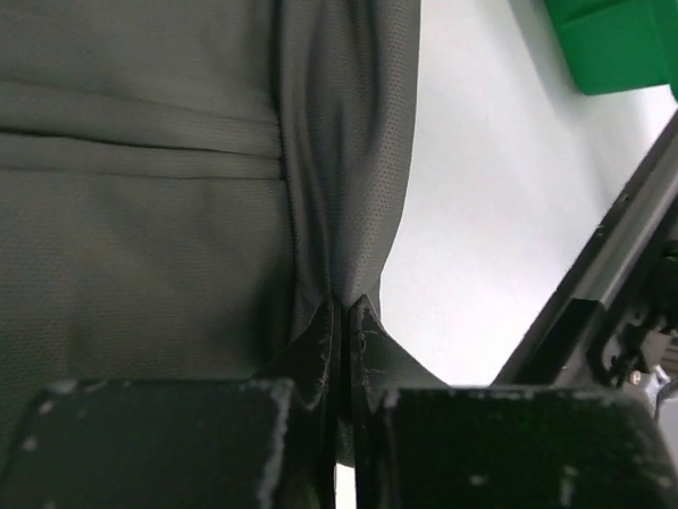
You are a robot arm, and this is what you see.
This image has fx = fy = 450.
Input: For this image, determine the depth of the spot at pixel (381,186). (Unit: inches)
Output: Maybe 5.3 in.
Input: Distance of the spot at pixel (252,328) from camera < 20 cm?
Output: yes
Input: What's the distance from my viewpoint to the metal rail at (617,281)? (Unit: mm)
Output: Looks like 292 mm.
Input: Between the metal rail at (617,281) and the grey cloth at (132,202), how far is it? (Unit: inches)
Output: Somewhere around 11.8 in.
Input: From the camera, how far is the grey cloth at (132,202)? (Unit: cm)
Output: It's 12.7 cm away.
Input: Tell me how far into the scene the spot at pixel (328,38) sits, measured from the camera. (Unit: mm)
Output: Depth: 145 mm.
